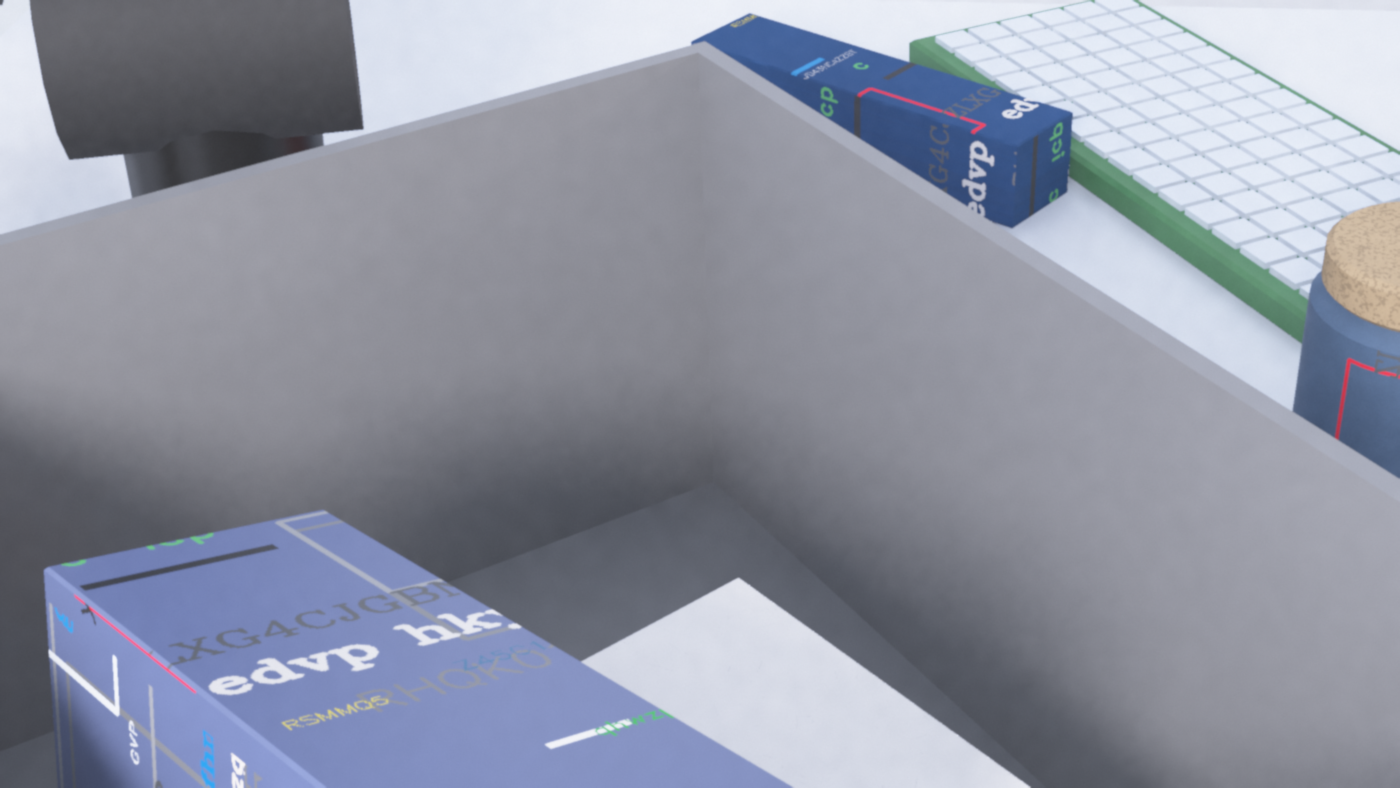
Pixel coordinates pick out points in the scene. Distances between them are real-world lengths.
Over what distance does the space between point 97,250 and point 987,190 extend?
1.449ft

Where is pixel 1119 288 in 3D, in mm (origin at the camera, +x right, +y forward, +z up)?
(174, 870, 44)

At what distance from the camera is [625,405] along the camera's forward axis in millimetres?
719

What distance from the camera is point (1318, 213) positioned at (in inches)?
34.76

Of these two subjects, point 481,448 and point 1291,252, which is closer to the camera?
point 481,448

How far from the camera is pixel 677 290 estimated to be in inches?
27.85

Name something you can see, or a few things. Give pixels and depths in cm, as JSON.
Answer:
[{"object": "box", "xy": [917, 116], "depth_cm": 92.4}]

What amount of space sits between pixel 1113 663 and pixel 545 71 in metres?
0.589

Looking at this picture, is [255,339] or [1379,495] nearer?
[1379,495]

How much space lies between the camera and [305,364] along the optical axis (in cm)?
64.3

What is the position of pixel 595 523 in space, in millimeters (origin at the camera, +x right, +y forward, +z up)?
(-37, 736, -45)

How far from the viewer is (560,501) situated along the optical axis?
72.3 cm

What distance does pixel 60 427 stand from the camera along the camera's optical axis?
0.609 metres

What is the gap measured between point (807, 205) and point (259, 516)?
0.648 ft

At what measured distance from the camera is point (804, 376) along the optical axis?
67.2cm

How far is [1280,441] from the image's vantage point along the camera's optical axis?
0.481 m

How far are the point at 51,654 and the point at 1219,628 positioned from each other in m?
0.279

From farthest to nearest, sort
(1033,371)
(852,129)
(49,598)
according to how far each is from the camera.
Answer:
(852,129) → (1033,371) → (49,598)
